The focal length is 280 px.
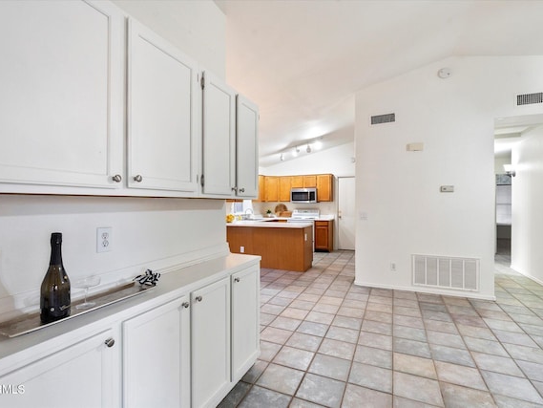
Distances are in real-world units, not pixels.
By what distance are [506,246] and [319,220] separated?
5.06 meters

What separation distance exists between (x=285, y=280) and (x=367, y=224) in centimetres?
163

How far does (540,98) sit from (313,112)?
2961 millimetres

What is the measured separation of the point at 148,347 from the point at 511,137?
6456 mm

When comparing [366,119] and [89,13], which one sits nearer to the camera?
[89,13]

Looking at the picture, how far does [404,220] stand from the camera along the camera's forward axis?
419cm

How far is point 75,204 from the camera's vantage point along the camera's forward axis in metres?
1.24

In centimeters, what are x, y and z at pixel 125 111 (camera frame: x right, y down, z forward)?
(-66, -42, 122)

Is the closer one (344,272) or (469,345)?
(469,345)

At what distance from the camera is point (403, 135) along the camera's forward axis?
13.7 ft

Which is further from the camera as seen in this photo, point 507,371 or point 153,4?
point 507,371

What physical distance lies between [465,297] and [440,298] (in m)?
0.34

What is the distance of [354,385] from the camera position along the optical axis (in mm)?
2005

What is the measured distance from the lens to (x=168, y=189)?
145 cm

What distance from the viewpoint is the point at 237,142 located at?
2.08 m

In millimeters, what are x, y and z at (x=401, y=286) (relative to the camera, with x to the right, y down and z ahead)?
(1935, 1230, 4205)

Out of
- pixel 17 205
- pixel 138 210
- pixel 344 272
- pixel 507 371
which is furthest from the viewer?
pixel 344 272

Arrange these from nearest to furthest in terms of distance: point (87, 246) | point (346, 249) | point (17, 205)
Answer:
point (17, 205) → point (87, 246) → point (346, 249)

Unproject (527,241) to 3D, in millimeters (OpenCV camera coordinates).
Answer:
(4351, 636, 4872)

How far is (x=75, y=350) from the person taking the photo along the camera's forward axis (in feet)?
2.94

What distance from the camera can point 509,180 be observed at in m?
7.59

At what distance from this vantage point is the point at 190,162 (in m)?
1.62

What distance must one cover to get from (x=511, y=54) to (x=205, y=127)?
425 cm
